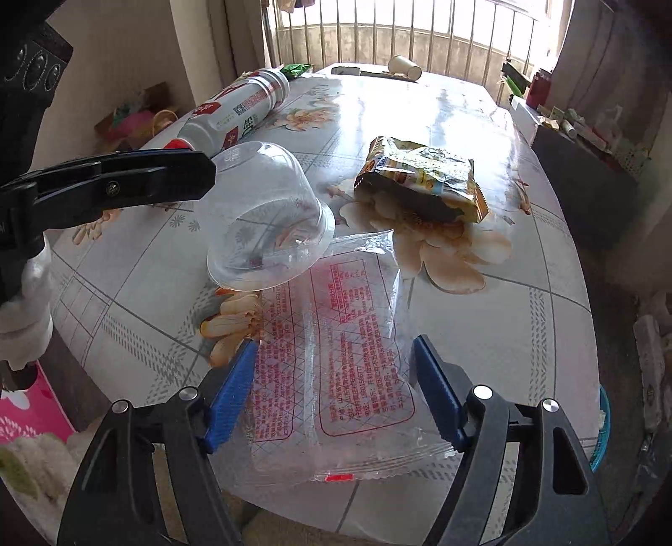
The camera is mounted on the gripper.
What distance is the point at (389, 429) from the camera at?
9.8 cm.
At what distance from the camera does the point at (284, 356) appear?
12.5 cm.
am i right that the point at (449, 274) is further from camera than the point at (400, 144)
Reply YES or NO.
NO.
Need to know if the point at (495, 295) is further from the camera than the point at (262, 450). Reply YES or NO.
YES.
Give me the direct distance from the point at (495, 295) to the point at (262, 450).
15.9 cm.
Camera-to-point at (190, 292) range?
15.4 cm.
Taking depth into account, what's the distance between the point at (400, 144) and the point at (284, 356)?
20.4 cm.
